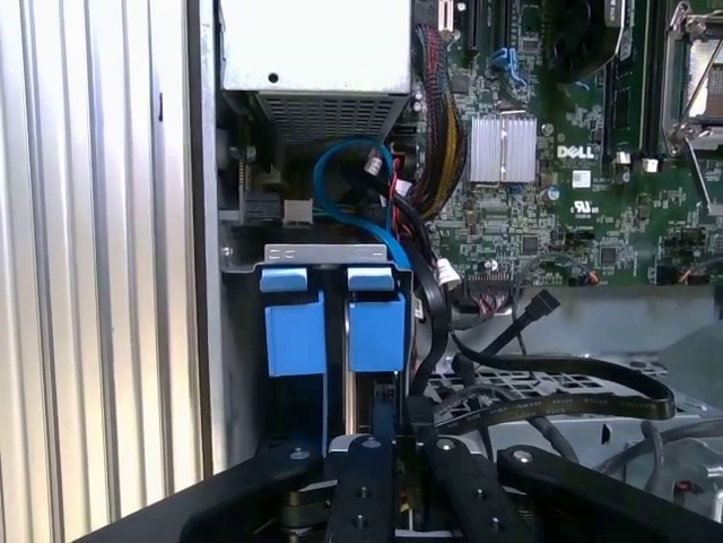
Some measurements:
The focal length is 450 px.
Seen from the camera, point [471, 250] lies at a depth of 30 centimeters.
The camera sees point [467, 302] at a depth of 30 centimeters.
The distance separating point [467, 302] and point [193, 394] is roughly 20 centimeters.
